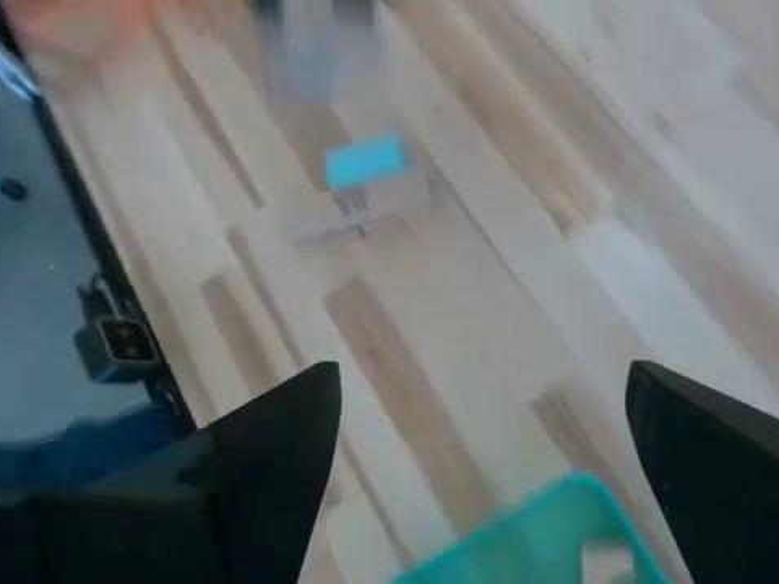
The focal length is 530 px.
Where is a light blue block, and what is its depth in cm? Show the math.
Pixel: (367, 161)
Edge pixels: (327, 171), (406, 151)
Size in the image = sqrt((406 - 327)**2 + (171 - 151)**2) = 81 px
Physical size ~ 6.5 cm
Depth = focal length * physical size / size in the image = 530 * 6.5 / 81 = 42.5 cm
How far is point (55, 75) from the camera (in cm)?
54.2
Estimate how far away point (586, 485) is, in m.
0.34
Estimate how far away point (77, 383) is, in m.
1.62
